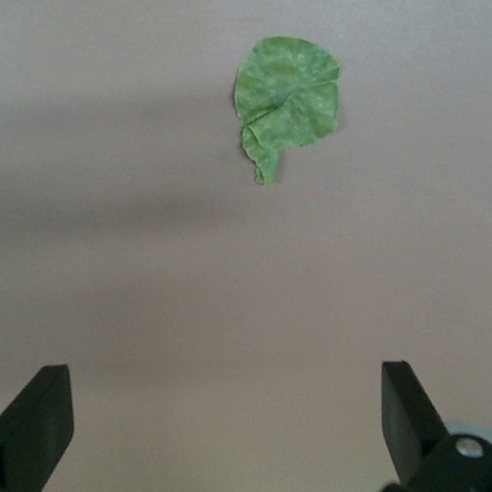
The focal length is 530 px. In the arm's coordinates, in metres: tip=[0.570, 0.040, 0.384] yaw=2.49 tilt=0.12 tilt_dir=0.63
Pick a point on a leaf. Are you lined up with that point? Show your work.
Leaf: pixel (285, 94)
Going straight down, the gripper lands at: (262, 149)
Gap right in the picture ≈ 0.024 m
Gap up in the picture ≈ 0.055 m
Picture right, in the arm's axes = (cos(yaw), sin(yaw)) = (cos(2.49), sin(2.49)) = (-0.795, 0.606)
Picture up, in the arm's axes = (-sin(yaw), cos(yaw)) = (-0.606, -0.795)
Move = gap right × picture right + gap up × picture up = 0.024 × (-0.795, 0.606) + 0.055 × (-0.606, -0.795) = (-0.052, -0.029) m
Goal = tip + move = (0.570, 0.040) + (-0.052, -0.029) = (0.518, 0.011) m
Length of the move = √((-0.052)² + (-0.029)²) = 0.060 m
Lined up (within 0.02 m)? 0.060 ≥ 0.02, so no
